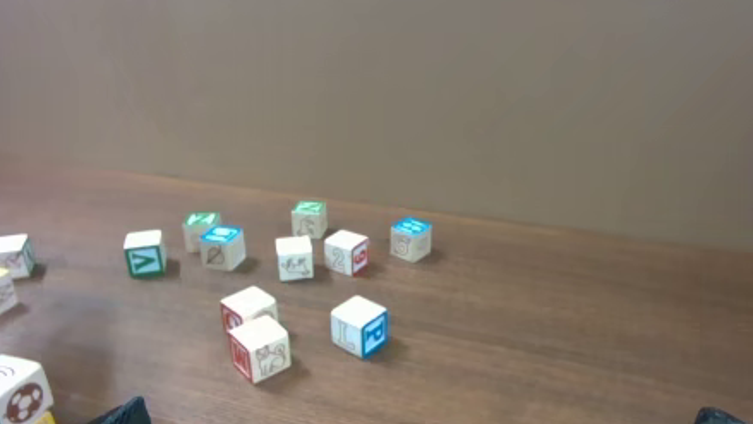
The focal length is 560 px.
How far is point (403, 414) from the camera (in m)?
0.354
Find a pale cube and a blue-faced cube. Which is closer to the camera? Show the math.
Pale cube: pixel (0, 395), depth ≈ 27.7 cm
Blue-faced cube: pixel (359, 316), depth ≈ 39.9 cm
Comparison: 27.7 < 39.9
Closer: pale cube
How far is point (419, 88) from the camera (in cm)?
60.1
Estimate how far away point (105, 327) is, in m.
0.424
